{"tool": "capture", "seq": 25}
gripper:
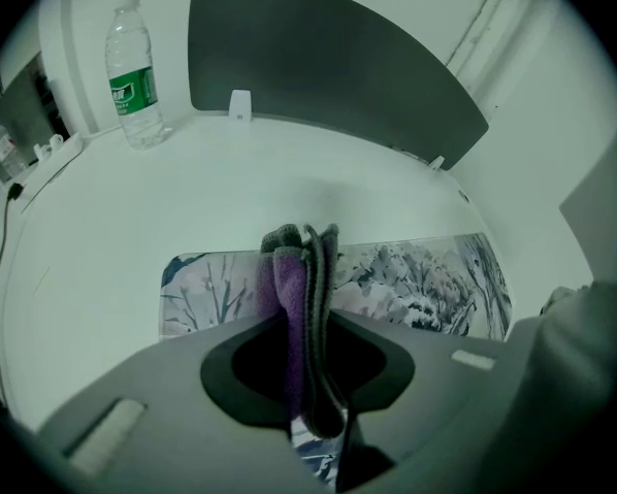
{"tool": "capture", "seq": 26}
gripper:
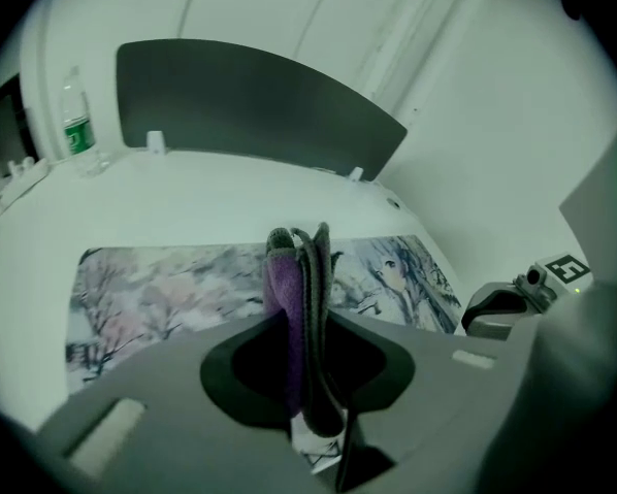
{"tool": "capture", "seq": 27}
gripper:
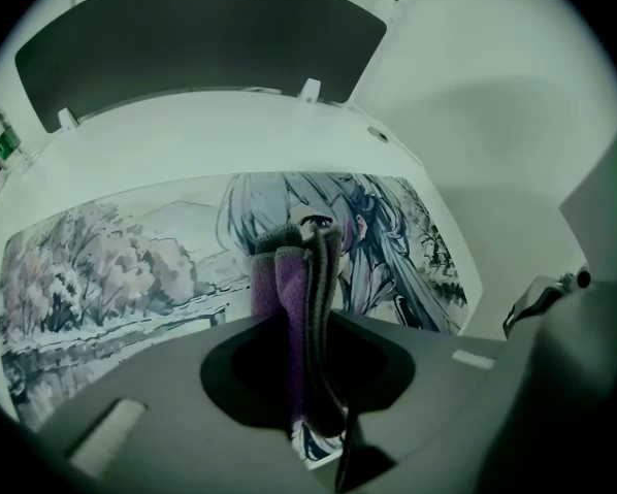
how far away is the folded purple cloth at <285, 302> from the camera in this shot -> 3.6 in
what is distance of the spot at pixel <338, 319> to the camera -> 3.2 in
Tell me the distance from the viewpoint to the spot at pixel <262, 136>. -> 7.4 in
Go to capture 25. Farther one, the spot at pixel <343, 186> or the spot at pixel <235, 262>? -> the spot at pixel <343, 186>
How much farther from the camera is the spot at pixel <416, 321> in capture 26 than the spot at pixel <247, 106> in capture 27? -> 1.9 in
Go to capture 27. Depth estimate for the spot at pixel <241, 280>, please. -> 4.6 in
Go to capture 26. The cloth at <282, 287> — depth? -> 3.7 in
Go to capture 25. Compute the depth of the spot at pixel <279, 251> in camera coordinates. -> 4.2 in
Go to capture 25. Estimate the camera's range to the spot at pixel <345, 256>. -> 6.4 in
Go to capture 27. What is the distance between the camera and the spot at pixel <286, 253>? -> 3.8 in
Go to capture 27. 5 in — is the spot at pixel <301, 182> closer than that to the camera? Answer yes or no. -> no
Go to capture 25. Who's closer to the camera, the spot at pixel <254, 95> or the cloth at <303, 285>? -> the cloth at <303, 285>
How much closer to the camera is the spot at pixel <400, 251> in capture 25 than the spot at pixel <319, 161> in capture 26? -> 9.5 in
